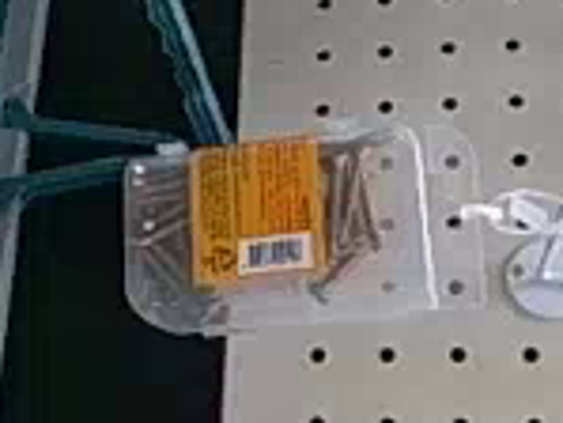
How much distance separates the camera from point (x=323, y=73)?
39.9 centimeters
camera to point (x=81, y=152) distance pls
44.1 centimeters
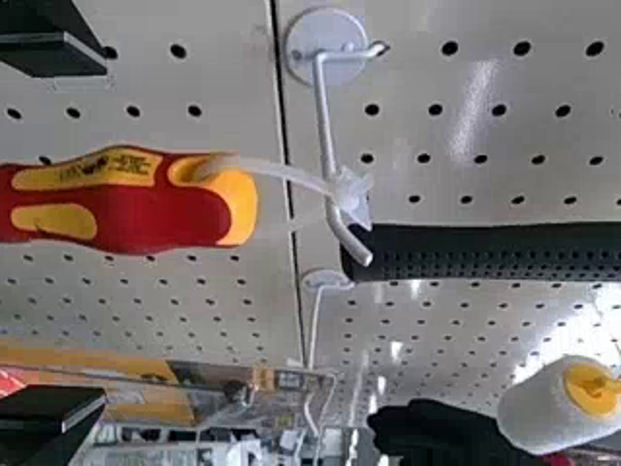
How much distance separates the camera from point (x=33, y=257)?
29.1 centimeters
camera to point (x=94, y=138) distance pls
21.0 centimeters
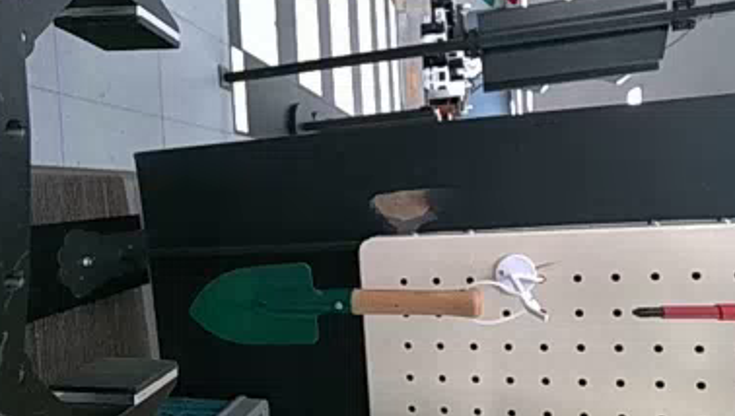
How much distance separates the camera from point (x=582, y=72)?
173.0 centimeters
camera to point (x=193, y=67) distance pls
179.2 centimeters
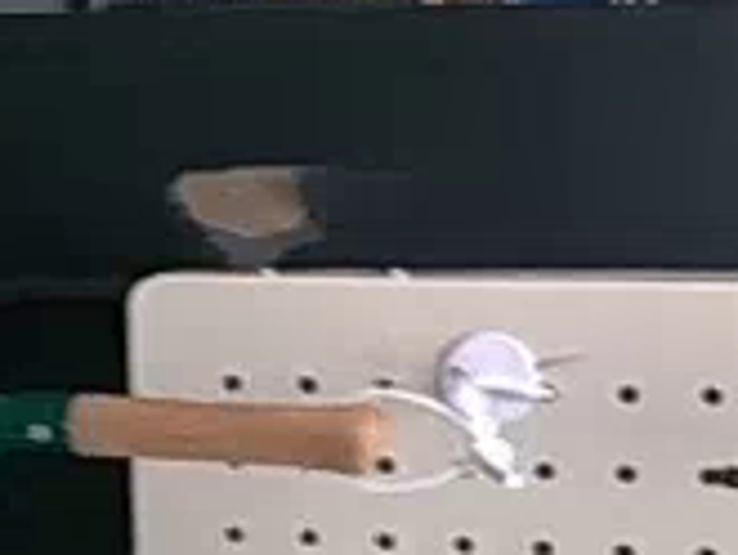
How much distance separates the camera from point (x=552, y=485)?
35.2 centimeters
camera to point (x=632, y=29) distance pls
36.0 centimeters
